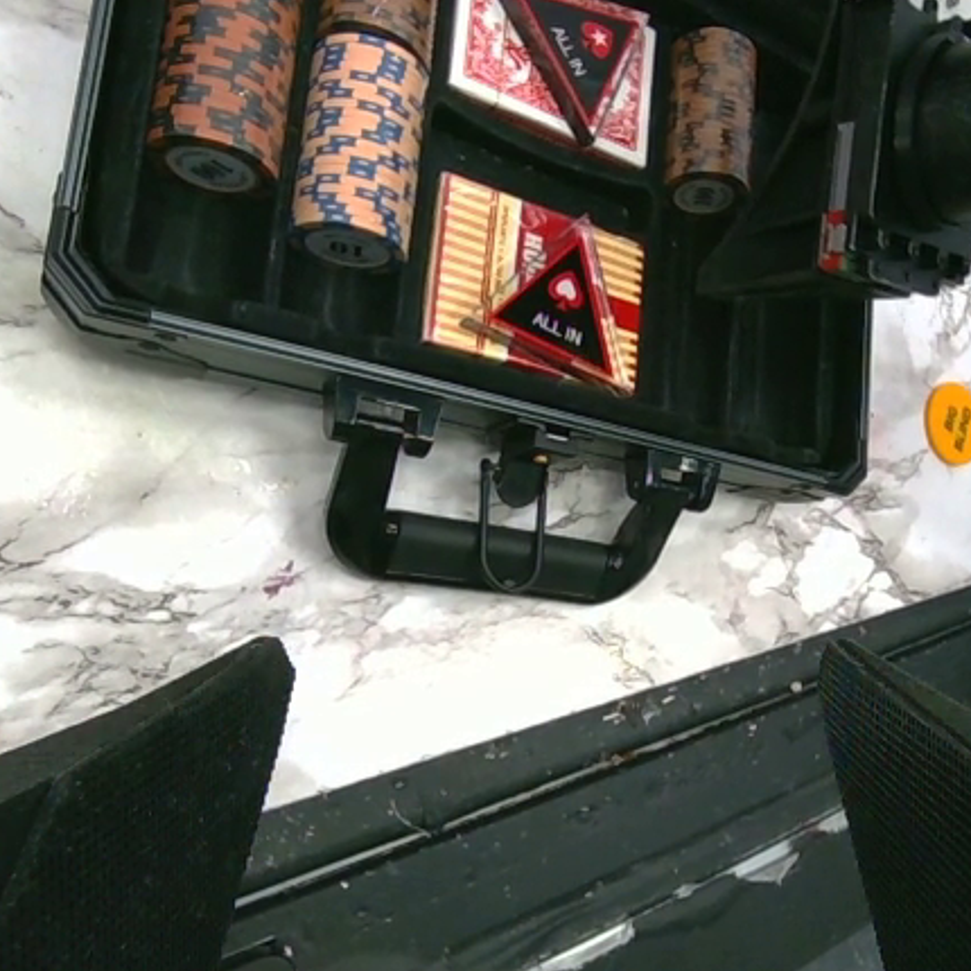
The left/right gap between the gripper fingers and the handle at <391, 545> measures 6.3 centimeters left.
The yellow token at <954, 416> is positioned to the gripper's right.
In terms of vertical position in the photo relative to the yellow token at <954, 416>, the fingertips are further down.
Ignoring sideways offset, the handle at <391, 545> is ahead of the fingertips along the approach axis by 11.8 centimeters.
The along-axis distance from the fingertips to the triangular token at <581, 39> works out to 30.0 centimeters.
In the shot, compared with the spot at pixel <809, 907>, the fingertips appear higher.
